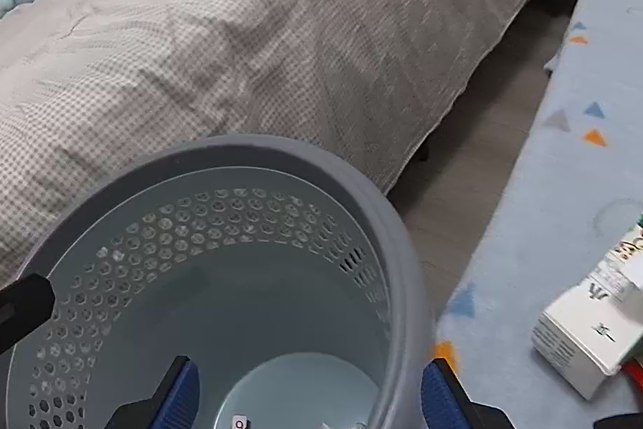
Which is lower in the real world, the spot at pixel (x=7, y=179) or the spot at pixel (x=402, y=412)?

the spot at pixel (x=402, y=412)

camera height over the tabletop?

17.7 cm

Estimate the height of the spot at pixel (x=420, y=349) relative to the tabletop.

2.5 cm

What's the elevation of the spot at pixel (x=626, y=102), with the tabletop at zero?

0.0 cm

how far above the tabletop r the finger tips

5.6 cm

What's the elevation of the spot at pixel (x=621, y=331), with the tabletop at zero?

2.9 cm

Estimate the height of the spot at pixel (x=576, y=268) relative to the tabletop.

0.0 cm

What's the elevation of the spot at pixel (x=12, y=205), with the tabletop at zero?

3.4 cm

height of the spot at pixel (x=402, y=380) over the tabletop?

2.8 cm

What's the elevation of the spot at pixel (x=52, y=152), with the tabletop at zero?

4.0 cm

